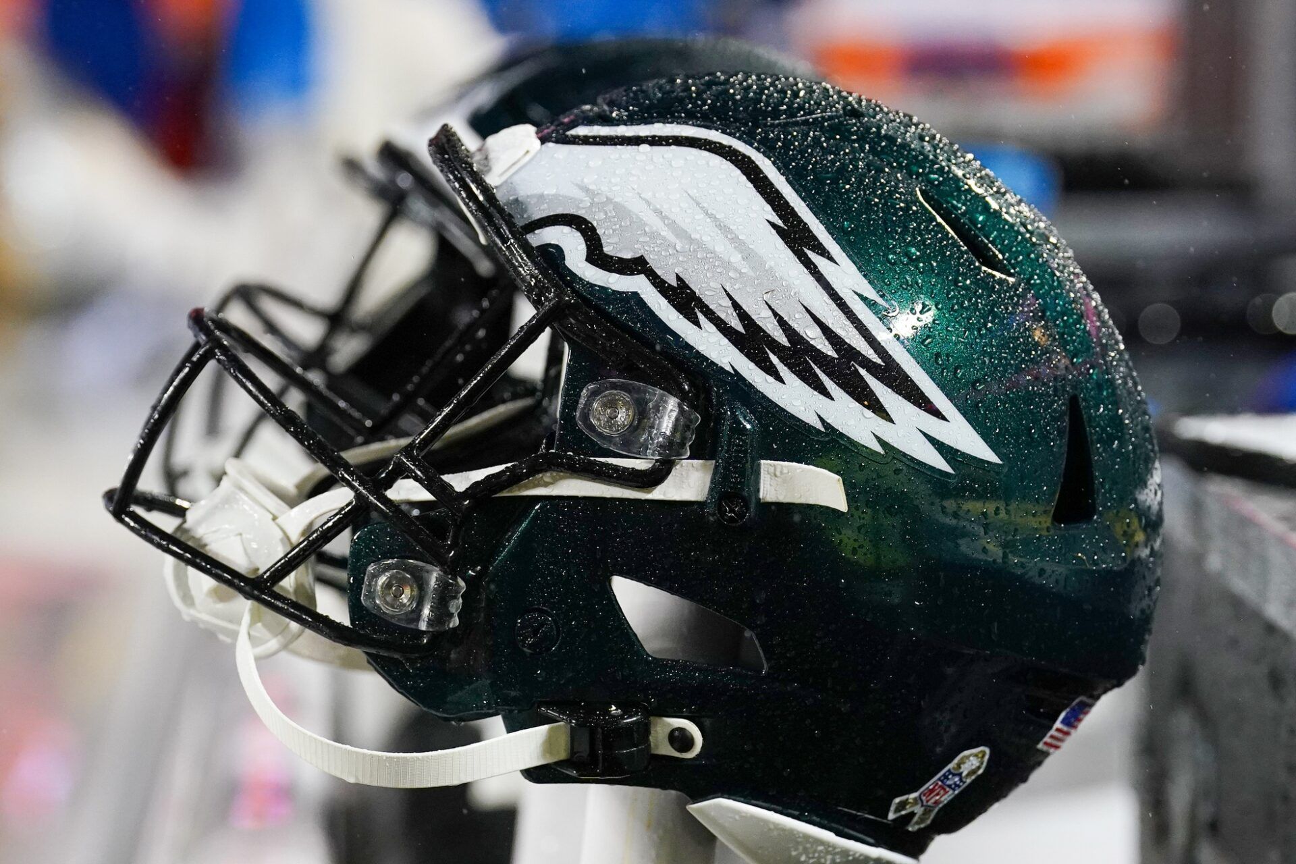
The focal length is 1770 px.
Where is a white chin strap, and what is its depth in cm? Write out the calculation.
Location: (264, 634)
Opposite edges: (187, 618), (845, 504)
Apparent size = √((845 − 187)² + (618 − 504)²) = 668 px
Actual size ≈ 23.0 cm
Distance from the camera = focal length × actual size ÷ apparent size = 1770 × 23.0 ÷ 668 = 60.9 cm
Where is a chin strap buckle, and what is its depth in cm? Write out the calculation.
Location: (604, 738)
Opposite edges: (539, 711), (651, 750)
Apparent size = √((651 − 539)² + (750 − 711)²) = 119 px
Actual size ≈ 4.0 cm
Distance from the camera = focal length × actual size ÷ apparent size = 1770 × 4.0 ÷ 119 = 59.5 cm
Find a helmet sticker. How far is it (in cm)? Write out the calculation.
Location: (734, 276)
Opposite edges: (547, 140), (998, 459)
Apparent size = √((998 − 547)² + (459 − 140)²) = 552 px
Actual size ≈ 18.3 cm
Distance from the camera = focal length × actual size ÷ apparent size = 1770 × 18.3 ÷ 552 = 58.7 cm
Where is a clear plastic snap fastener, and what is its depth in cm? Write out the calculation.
Location: (636, 418)
Opposite edges: (577, 403), (692, 435)
Apparent size = √((692 − 577)² + (435 − 403)²) = 119 px
Actual size ≈ 3.9 cm
Distance from the camera = focal length × actual size ÷ apparent size = 1770 × 3.9 ÷ 119 = 58.0 cm
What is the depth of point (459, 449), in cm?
65.4
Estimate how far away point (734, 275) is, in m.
0.585
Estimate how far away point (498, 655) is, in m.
0.601
